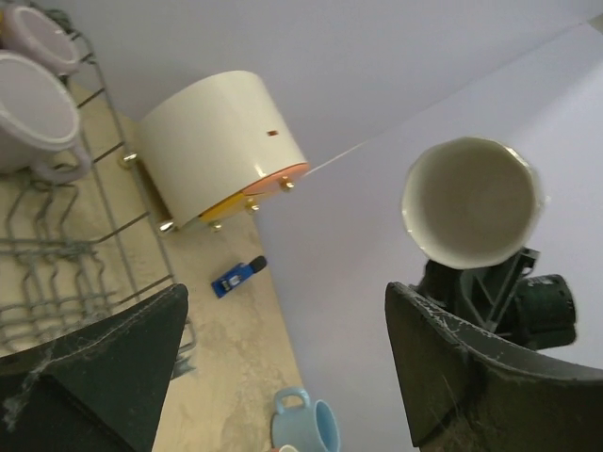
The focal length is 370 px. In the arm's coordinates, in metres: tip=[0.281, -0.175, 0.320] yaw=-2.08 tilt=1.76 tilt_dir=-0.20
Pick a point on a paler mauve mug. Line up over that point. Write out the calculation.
Paler mauve mug: pixel (40, 122)
Going straight down, the gripper lands: left of the image
Offset right in the image ≈ -0.147 m (measured parallel to the ground, though from here the point appears right of the landing spot)
Offset up in the image ≈ 0.245 m
Image right, in the arm's axes = (cos(yaw), sin(yaw)) = (cos(-2.08), sin(-2.08)) = (-0.487, -0.873)
Image up, in the arm's axes = (-sin(yaw), cos(yaw)) = (0.873, -0.487)
Move = offset right × image right + offset up × image up = -0.147 × (-0.487, -0.873) + 0.245 × (0.873, -0.487) = (0.285, 0.009) m
Target = tip + move = (0.281, -0.175) + (0.285, 0.009) = (0.566, -0.166) m
Distance to move = √(0.285² + 0.009²) = 0.285 m
Lined up already (within 0.02 m)? 0.285 ≥ 0.02, so no
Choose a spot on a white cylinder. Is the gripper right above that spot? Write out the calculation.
White cylinder: pixel (219, 137)
Going straight down, the gripper lands: left of the image
Offset right in the image ≈ -0.032 m (measured parallel to the ground, though from here the point appears right of the landing spot)
Offset up in the image ≈ 0.397 m
Image right, in the arm's axes = (cos(yaw), sin(yaw)) = (cos(-2.08), sin(-2.08)) = (-0.487, -0.873)
Image up, in the arm's axes = (-sin(yaw), cos(yaw)) = (0.873, -0.487)
Move = offset right × image right + offset up × image up = -0.032 × (-0.487, -0.873) + 0.397 × (0.873, -0.487) = (0.362, -0.165) m
Target = tip + move = (0.281, -0.175) + (0.362, -0.165) = (0.643, -0.340) m
Distance to move = √(0.362² + (-0.165)²) = 0.398 m
Lined up (within 0.02 m)? 0.398 ≥ 0.02, so no
